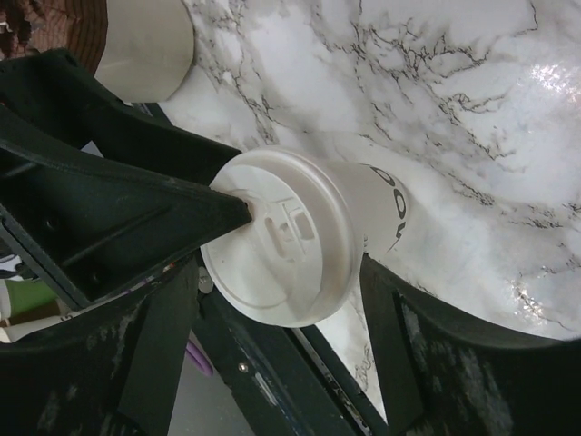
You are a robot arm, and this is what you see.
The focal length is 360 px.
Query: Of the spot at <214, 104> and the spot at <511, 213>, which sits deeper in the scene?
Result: spot at <214, 104>
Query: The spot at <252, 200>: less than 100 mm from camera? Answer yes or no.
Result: No
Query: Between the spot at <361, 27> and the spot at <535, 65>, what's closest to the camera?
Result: spot at <535, 65>
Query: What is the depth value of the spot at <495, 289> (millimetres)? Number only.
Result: 218
